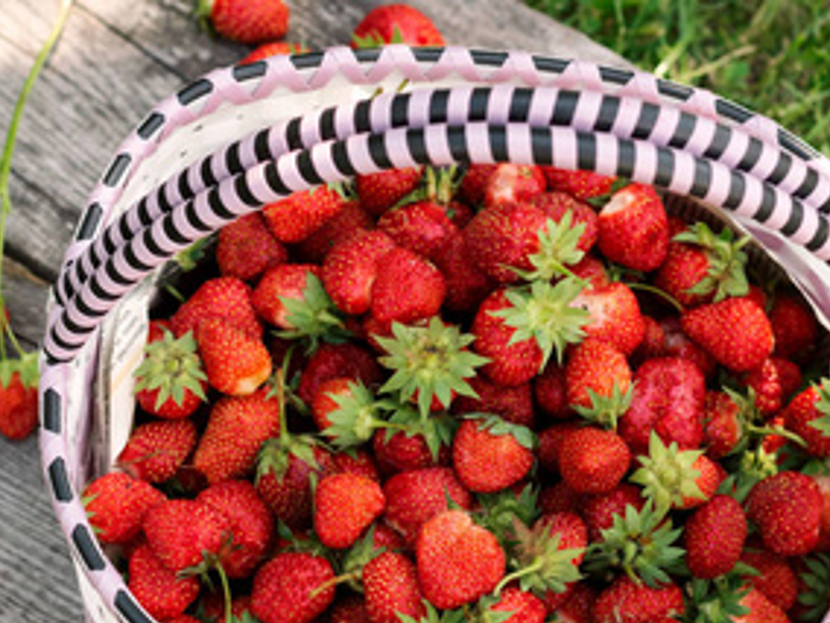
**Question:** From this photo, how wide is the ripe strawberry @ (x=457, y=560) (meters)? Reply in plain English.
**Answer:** Around 0.030 meters across.

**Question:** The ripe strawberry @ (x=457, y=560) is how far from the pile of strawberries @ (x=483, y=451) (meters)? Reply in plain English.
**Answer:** approx 0.047 meters

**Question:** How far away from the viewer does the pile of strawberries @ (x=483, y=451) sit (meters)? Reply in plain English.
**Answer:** Estimated at 0.744 meters.

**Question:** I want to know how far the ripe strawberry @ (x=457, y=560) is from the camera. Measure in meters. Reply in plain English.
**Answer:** Roughly 0.717 meters from the viewpoint.

